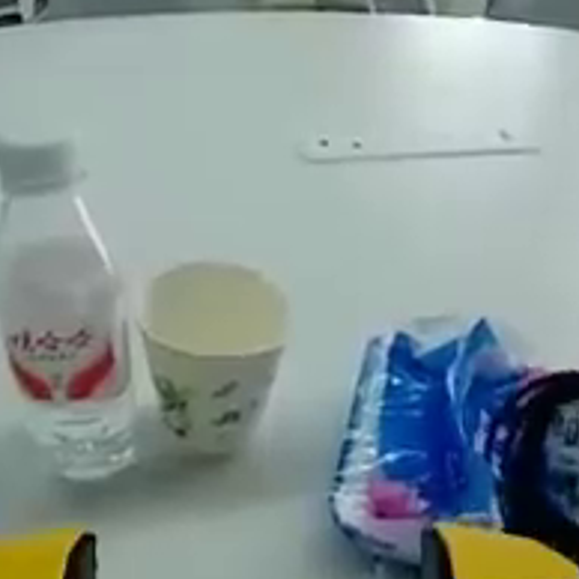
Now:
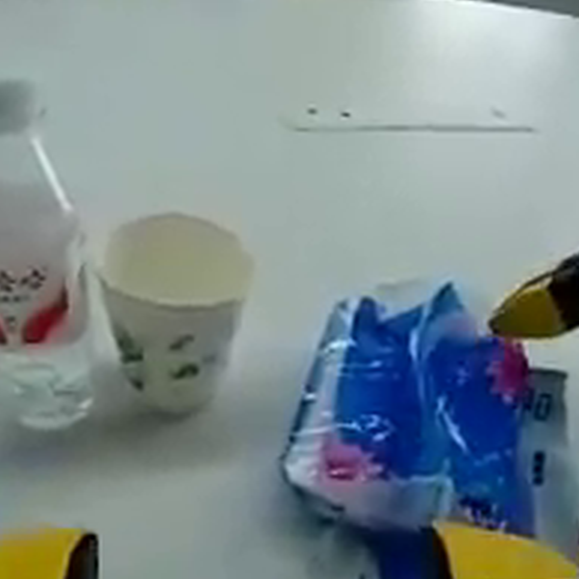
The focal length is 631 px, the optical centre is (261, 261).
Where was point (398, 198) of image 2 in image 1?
[416, 228]
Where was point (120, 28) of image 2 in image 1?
[125, 62]
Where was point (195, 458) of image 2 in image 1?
[239, 501]
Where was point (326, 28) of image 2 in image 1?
[329, 55]
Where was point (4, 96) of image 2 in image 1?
[44, 158]
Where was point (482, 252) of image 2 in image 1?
[504, 282]
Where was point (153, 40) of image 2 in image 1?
[159, 74]
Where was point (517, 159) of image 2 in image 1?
[528, 182]
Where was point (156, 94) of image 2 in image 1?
[167, 129]
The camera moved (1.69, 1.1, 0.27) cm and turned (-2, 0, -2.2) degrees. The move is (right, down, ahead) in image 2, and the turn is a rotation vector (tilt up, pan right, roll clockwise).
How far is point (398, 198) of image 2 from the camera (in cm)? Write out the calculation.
Same point in image 1: (416, 228)
Lens distortion: small
With the camera's turn undone = (416, 228) rotated by (2, 0, 2.2) degrees = (418, 212)
Parallax in x = 418 − 398 = 20 px
Pixels from centre = 418 − 261 = 157 px
Depth = (focal length × move right − pixels from centre × move ahead) ÷ parallax = (631 × 1.69 − 157 × 0.27) ÷ 20 = (1066.39 − 42.39) ÷ 20 = 1024 ÷ 20 = 51.2 cm
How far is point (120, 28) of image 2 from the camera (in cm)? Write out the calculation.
Same point in image 1: (125, 62)
Lens distortion: too large to triangulate
Depth ≈ 80.5 cm
